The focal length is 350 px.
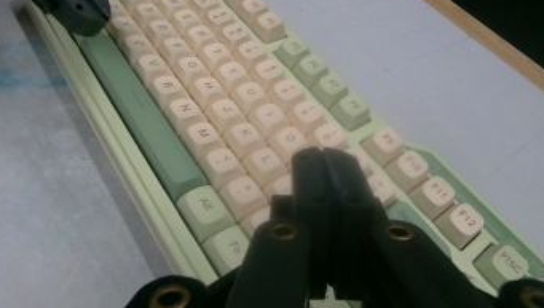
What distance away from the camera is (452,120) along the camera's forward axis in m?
0.27

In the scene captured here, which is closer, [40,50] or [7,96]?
[7,96]

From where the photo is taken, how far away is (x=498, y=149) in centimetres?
26.4

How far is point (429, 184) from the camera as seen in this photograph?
17.3 centimetres

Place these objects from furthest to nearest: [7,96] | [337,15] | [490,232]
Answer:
[337,15] > [7,96] > [490,232]

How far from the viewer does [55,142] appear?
0.19 meters

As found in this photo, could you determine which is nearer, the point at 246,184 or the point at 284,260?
the point at 284,260

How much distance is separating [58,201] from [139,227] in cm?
4.0

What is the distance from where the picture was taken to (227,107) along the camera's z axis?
0.19 m

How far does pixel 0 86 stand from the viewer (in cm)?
20.6

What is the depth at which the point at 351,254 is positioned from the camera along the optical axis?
0.07 meters

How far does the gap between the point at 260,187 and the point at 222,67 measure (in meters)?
0.08

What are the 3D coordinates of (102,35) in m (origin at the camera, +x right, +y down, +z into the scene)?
(-0.097, -0.068, 0.208)

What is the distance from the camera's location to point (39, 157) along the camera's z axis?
0.18m

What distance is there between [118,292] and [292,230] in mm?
117

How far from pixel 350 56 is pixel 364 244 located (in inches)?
9.96

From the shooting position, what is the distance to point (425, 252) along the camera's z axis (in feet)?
0.20

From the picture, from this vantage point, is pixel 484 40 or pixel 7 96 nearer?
pixel 7 96

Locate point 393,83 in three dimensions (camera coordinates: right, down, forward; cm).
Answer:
(10.2, -5.9, 28.7)

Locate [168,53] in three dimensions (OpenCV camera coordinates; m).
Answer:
(-0.060, -0.058, 0.208)

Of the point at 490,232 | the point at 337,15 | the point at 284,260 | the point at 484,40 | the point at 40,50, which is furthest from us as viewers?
the point at 484,40

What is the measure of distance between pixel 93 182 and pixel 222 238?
0.08 m

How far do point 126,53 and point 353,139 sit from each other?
138mm
